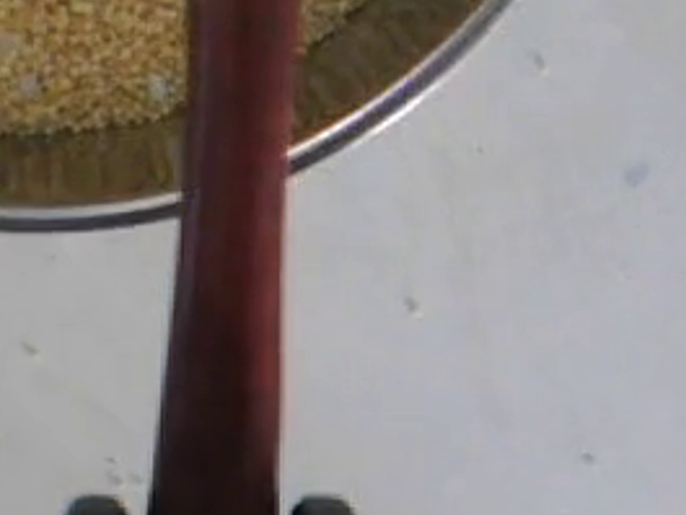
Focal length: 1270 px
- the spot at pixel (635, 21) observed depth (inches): 8.8
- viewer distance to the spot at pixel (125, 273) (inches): 8.9
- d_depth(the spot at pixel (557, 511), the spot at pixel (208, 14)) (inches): 6.2
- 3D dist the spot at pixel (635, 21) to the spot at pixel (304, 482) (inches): 4.1
